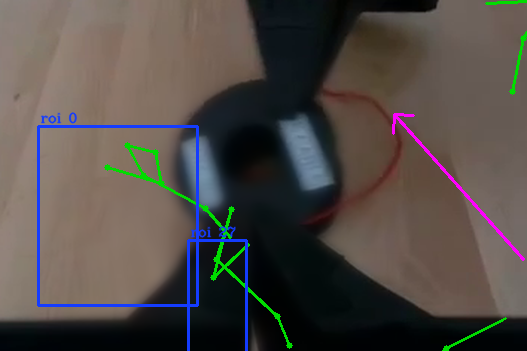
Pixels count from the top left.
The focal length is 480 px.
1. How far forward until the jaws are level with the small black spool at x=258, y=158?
Around 3.8 inches
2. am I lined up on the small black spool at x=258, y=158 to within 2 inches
Yes
